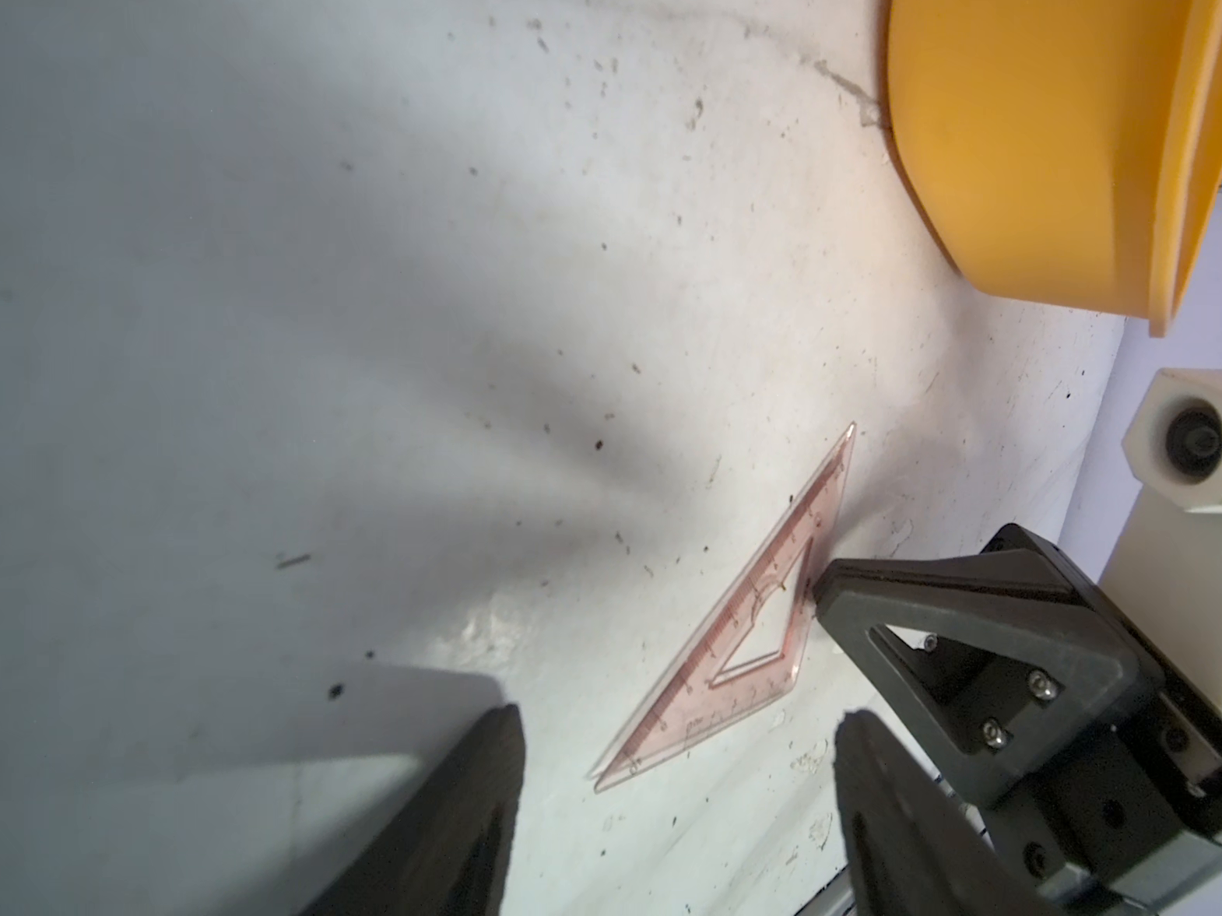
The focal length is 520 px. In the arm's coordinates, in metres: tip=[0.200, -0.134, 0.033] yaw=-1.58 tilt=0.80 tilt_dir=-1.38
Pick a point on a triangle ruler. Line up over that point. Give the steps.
Triangle ruler: pixel (704, 693)
Going straight down, the gripper lands at: (612, 676)
Error right in the image ≈ 0.029 m
Error up in the image ≈ -0.024 m
Image right, in the arm's axes = (cos(yaw), sin(yaw)) = (cos(-1.58), sin(-1.58)) = (-0.009, -1.000)
Image up, in the arm's axes = (-sin(yaw), cos(yaw)) = (1.000, -0.009)
Move = error right × image right + error up × image up = 0.029 × (-0.009, -1.000) + (-0.024) × (1.000, -0.009) = (-0.024, -0.029) m
New position = tip + move = (0.200, -0.134) + (-0.024, -0.029) = (0.176, -0.163) m
Distance to move = √((-0.024)² + (-0.029)²) = 0.038 m
Lined up before moving (within 0.02 m)? 0.038 ≥ 0.02, so no
